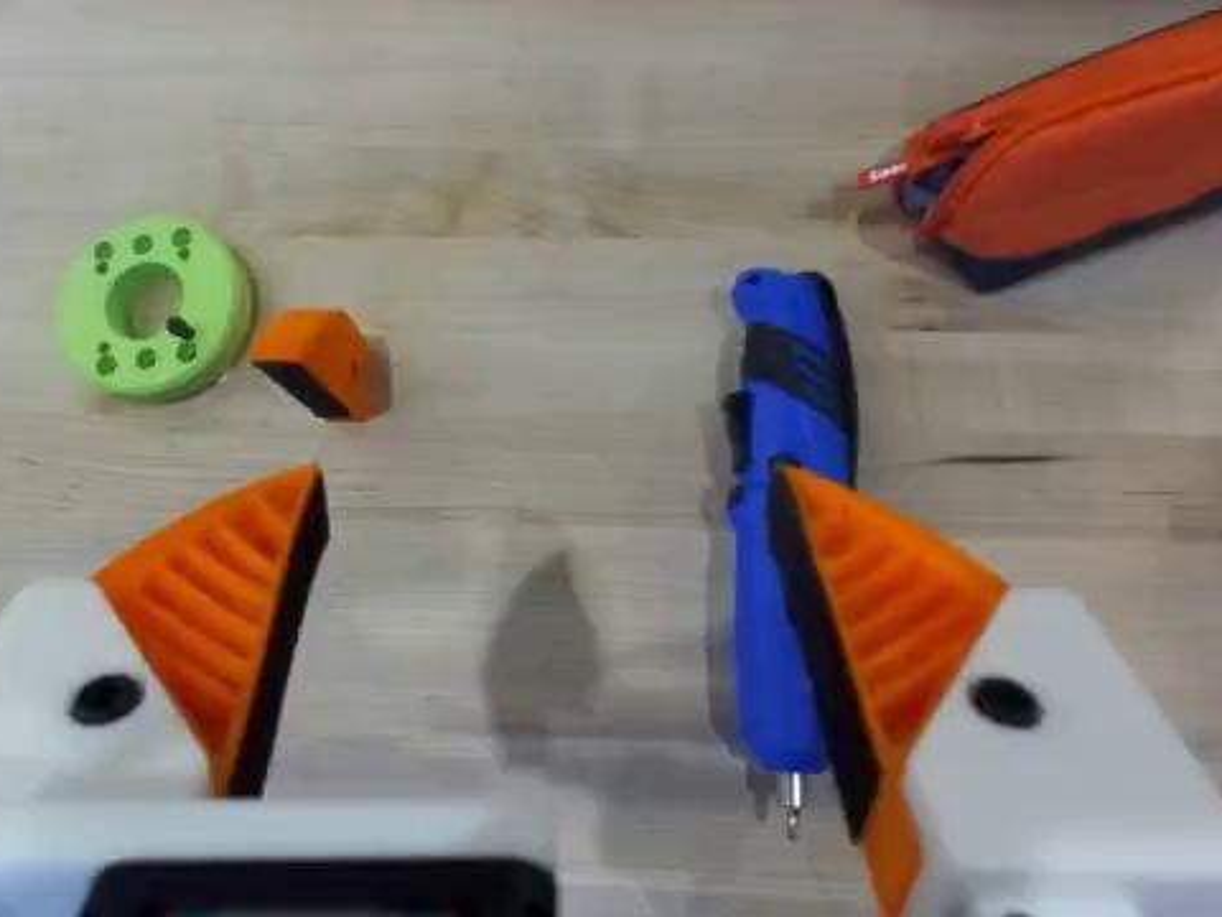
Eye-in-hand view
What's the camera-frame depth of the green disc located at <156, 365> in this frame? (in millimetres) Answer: Looking through the camera, the green disc located at <156, 365> is about 422 millimetres away.
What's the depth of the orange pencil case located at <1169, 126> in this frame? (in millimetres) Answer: Looking through the camera, the orange pencil case located at <1169, 126> is about 343 millimetres away.
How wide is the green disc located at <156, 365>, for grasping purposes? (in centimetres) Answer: The true width of the green disc located at <156, 365> is 9.0 centimetres.
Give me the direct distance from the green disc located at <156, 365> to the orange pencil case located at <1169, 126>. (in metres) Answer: The Euclidean distance from the green disc located at <156, 365> to the orange pencil case located at <1169, 126> measures 0.422 metres.
